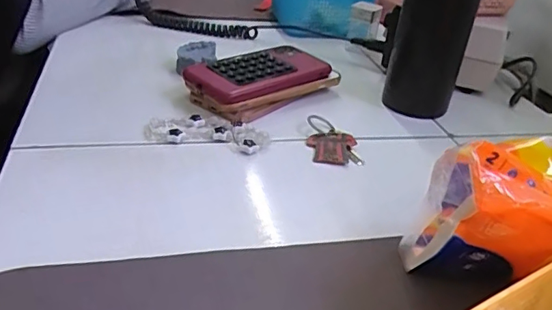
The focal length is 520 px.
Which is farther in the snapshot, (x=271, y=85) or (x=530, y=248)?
(x=271, y=85)

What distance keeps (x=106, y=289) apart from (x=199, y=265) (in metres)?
0.056

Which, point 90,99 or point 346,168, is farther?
point 90,99

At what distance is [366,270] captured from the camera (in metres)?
0.328

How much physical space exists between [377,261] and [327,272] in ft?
0.111

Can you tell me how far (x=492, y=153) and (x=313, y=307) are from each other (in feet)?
0.435

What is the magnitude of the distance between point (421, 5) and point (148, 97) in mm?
490

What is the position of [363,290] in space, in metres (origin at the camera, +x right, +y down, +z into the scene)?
(0.053, 0.082, 0.313)

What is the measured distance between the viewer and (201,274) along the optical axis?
31.1 cm

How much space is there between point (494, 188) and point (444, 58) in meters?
0.296

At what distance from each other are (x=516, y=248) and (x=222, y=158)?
0.257 metres

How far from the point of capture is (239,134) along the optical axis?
45.8cm

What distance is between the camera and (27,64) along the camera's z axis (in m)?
0.647

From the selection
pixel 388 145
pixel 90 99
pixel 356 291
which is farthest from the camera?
pixel 90 99

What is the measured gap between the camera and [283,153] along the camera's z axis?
0.457 m

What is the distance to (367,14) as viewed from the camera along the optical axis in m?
0.658

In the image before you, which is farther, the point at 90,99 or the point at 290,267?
the point at 90,99

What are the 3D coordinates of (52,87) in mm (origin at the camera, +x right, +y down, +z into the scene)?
(-353, -108, 820)

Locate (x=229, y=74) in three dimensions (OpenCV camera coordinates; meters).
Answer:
(-0.046, -0.078, 0.505)

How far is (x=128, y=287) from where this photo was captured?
291mm

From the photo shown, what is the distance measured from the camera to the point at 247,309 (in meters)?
0.294

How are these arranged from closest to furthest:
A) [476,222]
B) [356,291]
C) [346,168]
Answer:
[476,222]
[356,291]
[346,168]

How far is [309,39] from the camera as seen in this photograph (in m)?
0.722
